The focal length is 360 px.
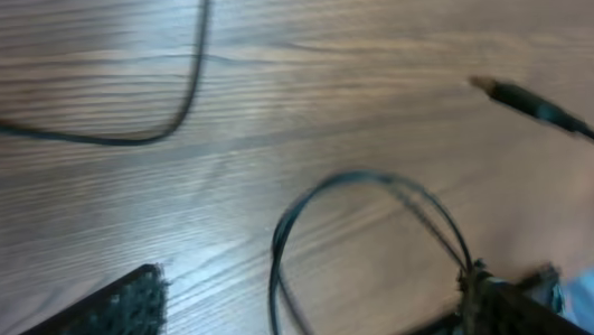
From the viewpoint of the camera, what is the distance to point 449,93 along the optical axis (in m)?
0.376

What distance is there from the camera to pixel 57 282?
0.909 ft

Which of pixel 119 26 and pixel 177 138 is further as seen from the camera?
pixel 177 138

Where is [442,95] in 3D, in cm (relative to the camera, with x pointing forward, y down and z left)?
(37.4, -7.6, -15.4)

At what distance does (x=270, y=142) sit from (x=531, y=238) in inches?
17.92

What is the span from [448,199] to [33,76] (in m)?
0.407

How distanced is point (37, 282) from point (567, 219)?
0.683m

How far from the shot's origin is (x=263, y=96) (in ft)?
0.971

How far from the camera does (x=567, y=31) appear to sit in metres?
0.425

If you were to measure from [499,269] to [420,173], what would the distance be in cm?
24.8

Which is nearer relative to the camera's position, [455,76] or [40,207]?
[40,207]

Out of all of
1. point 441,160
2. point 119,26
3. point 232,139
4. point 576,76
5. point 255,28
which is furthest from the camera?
point 576,76

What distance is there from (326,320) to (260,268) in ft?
0.377

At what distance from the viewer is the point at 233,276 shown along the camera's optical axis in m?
0.337

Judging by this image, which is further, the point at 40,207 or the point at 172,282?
the point at 172,282

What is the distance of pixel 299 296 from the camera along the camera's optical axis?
0.376m

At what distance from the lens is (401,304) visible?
1.470ft

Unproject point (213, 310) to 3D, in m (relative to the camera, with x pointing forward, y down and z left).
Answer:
(0.339, 0.130, 0.076)

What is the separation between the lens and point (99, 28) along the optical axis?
0.237 m

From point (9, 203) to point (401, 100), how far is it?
1.059 feet

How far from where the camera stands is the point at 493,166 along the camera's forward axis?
1.454 feet

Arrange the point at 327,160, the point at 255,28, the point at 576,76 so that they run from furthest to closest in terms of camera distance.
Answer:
1. the point at 576,76
2. the point at 327,160
3. the point at 255,28

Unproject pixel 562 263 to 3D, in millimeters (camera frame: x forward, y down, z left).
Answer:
(594, 164, -452)
